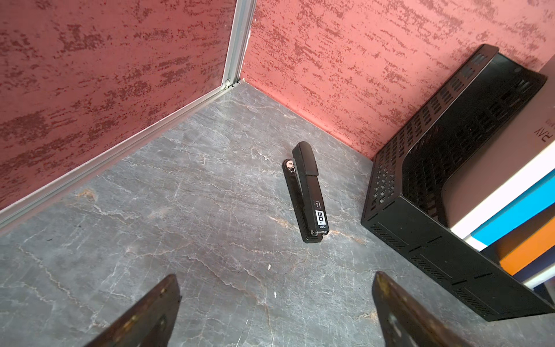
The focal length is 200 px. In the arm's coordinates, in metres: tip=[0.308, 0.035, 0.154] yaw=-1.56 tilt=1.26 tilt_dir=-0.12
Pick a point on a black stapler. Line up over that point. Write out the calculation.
Black stapler: at (299, 168)
Where the gripper would land: (220, 327)
Offset right in the picture: about 0.081 m
Offset up in the picture: about 0.193 m
Picture right, in the arm's axes = (cos(yaw), sin(yaw)) = (cos(-1.56), sin(-1.56)) = (0.011, -1.000)
Picture up, in the arm's axes = (-sin(yaw), cos(yaw)) = (1.000, 0.011)
Move = offset right * picture right + offset up * picture up = 0.081 * (0.011, -1.000) + 0.193 * (1.000, 0.011) = (0.194, -0.079) m
New position = tip + move = (0.308, 0.035) + (0.194, -0.079) = (0.502, -0.044) m
Distance to move = sqrt(0.194^2 + (-0.079)^2) = 0.209 m
Lined up before moving (within 0.02 m)? 0.209 >= 0.02, so no
